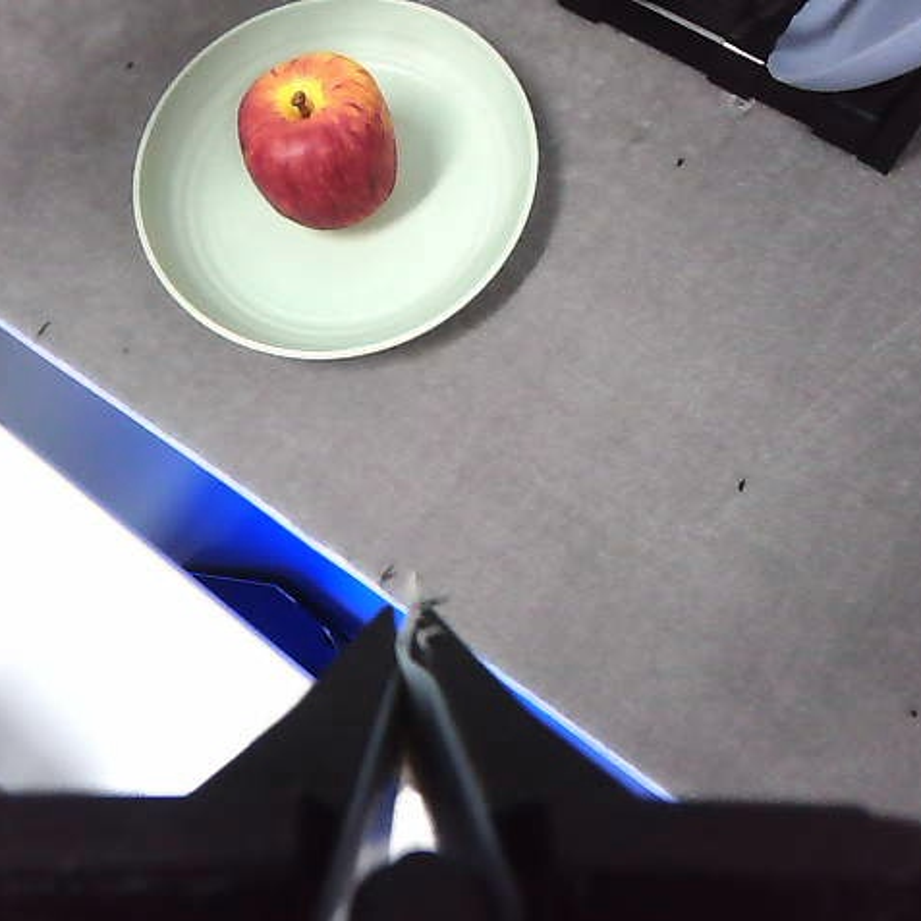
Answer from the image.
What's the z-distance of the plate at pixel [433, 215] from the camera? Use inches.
About 17.1 in from the camera.
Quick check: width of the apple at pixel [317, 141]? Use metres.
About 0.068 m, judging by the image.
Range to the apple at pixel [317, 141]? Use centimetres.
Roughly 37.6 cm from the viewpoint.
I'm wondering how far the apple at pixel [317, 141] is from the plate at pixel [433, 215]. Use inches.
Straight line: 3.1 in.
